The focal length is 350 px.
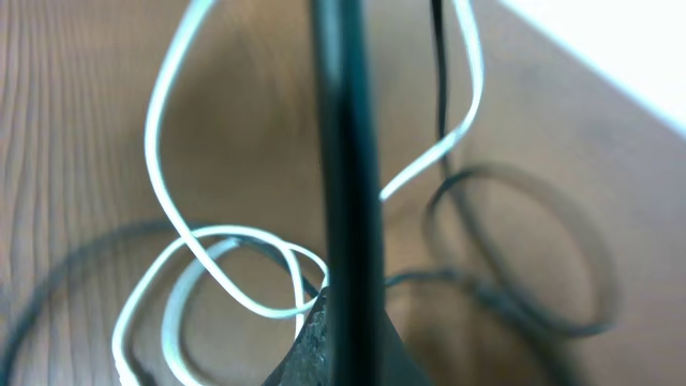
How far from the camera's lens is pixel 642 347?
20.7cm

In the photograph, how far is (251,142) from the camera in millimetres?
254

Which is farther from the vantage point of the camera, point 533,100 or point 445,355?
point 533,100

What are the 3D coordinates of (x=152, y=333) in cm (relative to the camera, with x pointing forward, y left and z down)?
(17.4, 9.5, 7.2)

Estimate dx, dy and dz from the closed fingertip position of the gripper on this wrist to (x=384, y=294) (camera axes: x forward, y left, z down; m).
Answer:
(0.109, -0.026, 0.025)

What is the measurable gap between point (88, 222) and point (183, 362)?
0.103 meters

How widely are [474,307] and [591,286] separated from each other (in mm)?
87

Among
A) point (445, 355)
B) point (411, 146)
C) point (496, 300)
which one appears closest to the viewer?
point (445, 355)

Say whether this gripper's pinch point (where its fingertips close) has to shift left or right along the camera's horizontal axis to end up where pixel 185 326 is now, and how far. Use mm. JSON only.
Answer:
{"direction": "left", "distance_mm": 79}

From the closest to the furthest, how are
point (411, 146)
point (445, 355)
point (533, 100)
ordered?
point (445, 355) < point (411, 146) < point (533, 100)

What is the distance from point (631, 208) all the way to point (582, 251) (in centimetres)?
7.3

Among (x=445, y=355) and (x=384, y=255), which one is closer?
(x=445, y=355)

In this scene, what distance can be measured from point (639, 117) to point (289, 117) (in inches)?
13.60

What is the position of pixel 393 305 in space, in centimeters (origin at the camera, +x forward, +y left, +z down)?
(20.0, -3.1, 6.6)

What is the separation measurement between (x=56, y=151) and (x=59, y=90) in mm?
61

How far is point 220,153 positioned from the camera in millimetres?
244

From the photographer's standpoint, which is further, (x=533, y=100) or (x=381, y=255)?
(x=533, y=100)

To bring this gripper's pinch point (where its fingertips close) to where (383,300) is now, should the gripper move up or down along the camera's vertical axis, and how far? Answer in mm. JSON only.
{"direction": "down", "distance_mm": 29}

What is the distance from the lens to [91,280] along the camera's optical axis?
0.185 metres

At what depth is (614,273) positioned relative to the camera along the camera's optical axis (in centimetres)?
23.4

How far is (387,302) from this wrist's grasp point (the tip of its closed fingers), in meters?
0.113

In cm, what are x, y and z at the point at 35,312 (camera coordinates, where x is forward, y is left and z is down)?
(17.3, 15.2, 6.1)

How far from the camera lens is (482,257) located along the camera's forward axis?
226mm

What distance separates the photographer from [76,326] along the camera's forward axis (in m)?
0.172

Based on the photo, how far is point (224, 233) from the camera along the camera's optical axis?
211 millimetres

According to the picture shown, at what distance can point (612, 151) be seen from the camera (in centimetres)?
30.7

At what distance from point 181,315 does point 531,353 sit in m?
0.194
